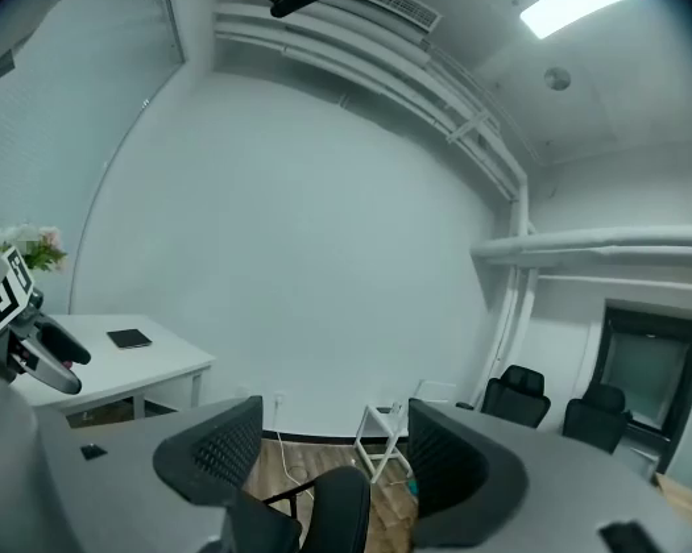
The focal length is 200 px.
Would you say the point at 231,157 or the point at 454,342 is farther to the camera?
the point at 454,342

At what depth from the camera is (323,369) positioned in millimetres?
1286

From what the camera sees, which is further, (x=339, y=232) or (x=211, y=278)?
(x=339, y=232)

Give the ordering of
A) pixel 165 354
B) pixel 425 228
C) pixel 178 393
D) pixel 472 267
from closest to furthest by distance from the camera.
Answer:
pixel 165 354
pixel 178 393
pixel 425 228
pixel 472 267

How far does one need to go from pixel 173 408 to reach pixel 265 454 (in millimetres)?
718

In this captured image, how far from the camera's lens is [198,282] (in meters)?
1.030

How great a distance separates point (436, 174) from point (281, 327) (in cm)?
184.2

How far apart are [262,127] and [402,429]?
7.343 ft

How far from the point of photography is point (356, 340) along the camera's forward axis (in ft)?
4.500

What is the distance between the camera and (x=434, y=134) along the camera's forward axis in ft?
5.560

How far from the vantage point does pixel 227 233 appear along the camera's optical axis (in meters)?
1.098

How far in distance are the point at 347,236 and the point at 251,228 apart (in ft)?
2.061

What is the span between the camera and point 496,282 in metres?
1.969

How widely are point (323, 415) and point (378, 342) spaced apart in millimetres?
706

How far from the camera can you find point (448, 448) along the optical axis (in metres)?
0.055

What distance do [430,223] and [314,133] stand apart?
45.13 inches

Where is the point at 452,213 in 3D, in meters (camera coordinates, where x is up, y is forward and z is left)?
(0.598, 1.726, -0.992)

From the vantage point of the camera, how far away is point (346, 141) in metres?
1.373

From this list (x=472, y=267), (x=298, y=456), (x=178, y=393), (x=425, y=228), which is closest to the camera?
(x=178, y=393)

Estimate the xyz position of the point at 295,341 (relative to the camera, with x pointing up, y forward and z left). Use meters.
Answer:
(-0.425, 1.226, 0.328)

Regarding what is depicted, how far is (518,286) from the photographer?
1544mm

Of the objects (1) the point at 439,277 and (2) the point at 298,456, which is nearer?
(2) the point at 298,456

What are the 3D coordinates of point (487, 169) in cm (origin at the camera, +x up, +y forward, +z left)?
(103.2, 156.3, -131.3)
